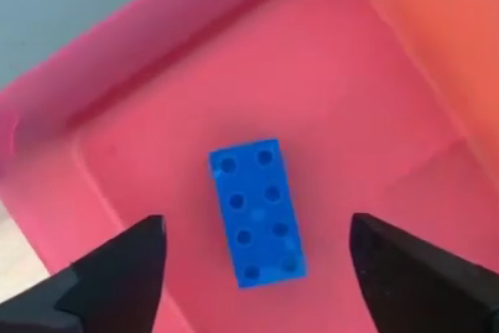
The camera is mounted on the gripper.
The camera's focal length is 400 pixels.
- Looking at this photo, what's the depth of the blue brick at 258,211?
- 17.2 cm
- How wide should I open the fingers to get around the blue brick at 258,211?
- 3.1 cm
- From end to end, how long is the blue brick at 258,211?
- 6.1 cm
